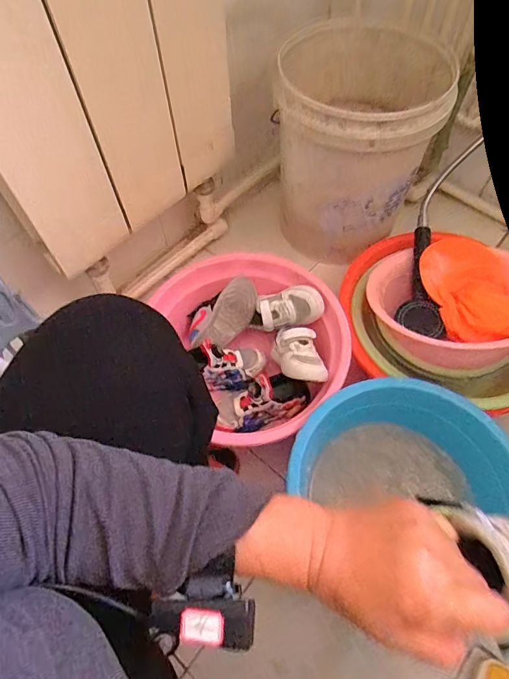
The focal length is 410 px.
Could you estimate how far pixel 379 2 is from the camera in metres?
0.90

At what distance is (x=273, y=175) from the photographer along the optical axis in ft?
3.34

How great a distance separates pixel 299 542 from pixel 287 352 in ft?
1.54

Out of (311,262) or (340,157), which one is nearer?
(340,157)

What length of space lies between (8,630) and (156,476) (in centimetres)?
12.1

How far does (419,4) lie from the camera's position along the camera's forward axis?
0.82 meters

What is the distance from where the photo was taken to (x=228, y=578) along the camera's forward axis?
0.29 metres

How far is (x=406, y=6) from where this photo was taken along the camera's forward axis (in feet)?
2.71

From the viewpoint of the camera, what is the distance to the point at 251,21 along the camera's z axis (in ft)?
2.58

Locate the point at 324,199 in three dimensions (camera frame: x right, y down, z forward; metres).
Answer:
(0.136, -0.270, 0.799)

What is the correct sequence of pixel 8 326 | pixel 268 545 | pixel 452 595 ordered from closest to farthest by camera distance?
pixel 452 595 → pixel 268 545 → pixel 8 326

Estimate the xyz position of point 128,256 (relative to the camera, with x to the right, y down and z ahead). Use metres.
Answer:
(-0.244, -0.162, 0.803)

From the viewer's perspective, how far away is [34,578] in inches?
9.82

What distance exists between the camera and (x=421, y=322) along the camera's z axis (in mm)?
729

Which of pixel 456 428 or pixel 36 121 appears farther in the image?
pixel 36 121

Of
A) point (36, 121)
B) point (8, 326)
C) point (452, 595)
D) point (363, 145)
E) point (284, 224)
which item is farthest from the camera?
point (284, 224)

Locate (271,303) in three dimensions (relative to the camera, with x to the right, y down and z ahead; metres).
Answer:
(0.032, -0.068, 0.780)

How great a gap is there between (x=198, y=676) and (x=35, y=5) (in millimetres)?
896

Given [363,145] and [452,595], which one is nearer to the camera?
[452,595]

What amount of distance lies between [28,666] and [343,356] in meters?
0.59

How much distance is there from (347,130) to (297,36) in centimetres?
25.2

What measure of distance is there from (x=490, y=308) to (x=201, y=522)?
0.58 metres

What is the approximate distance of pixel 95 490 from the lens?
10.59 inches
